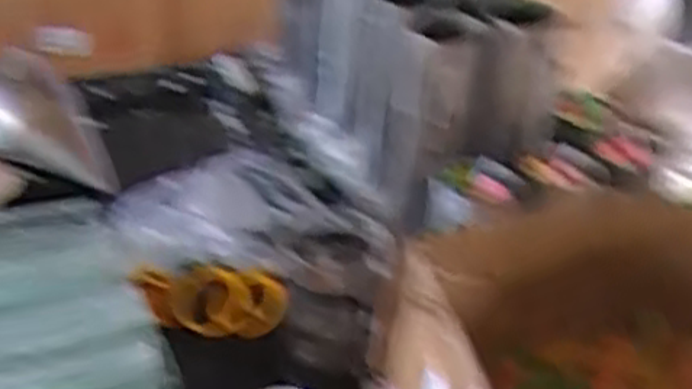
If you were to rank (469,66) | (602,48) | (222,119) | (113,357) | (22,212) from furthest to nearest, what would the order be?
(602,48)
(222,119)
(469,66)
(22,212)
(113,357)

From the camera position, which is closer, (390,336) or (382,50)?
(390,336)

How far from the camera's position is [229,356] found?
3.113 ft

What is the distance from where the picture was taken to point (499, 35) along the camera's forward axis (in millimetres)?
1043

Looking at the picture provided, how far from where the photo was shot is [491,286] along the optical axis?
0.829 m

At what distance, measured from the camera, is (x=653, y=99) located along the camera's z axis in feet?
8.632

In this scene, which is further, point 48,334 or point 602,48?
point 602,48

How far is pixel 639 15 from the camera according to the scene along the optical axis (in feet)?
8.978

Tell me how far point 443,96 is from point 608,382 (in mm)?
360

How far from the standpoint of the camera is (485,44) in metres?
1.041

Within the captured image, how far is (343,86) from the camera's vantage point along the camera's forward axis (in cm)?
126.0

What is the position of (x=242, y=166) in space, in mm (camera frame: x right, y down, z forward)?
(-110, -30, 1028)

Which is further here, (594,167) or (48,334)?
(594,167)

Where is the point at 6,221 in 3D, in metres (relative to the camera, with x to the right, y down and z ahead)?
(-0.322, 0.025, 0.889)

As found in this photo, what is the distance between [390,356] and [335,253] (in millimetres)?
132

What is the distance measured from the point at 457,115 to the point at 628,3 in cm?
178.7

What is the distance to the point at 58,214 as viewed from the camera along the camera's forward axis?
0.909 meters

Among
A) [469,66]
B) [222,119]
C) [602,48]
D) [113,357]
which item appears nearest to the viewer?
[113,357]

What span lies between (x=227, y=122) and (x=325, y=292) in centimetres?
55.9

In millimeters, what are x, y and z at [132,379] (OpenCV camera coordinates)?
(-170, 148, 752)

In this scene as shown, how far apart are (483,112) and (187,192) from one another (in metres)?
0.329

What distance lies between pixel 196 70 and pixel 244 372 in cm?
55.3

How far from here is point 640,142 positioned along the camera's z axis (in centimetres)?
111.6
